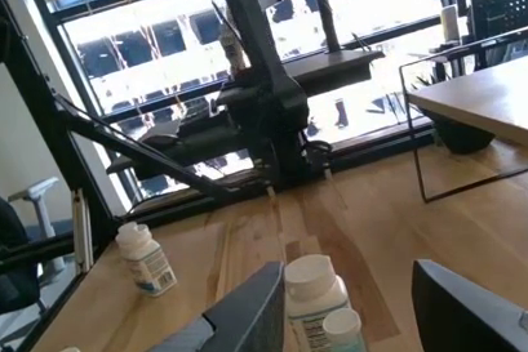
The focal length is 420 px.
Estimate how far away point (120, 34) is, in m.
3.090
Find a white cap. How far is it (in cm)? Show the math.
Position in the image: (342, 321)
Edge pixels: (325, 333), (360, 318)
Span in pixels = sqrt((360 - 325)^2 + (333 - 318)^2) = 38 px
Actual span ≈ 2.6 cm
Distance = focal length * actual span / span in pixels = 420 * 2.6 / 38 = 28.7 cm
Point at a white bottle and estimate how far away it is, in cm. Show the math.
Position in the image: (142, 252)
Edge pixels: (127, 223), (162, 293)
Span in pixels = sqrt((162 - 127)^2 + (293 - 223)^2) = 78 px
Actual span ≈ 9.8 cm
Distance = focal length * actual span / span in pixels = 420 * 9.8 / 78 = 52.8 cm
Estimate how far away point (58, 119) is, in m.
0.657
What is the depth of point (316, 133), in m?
0.774
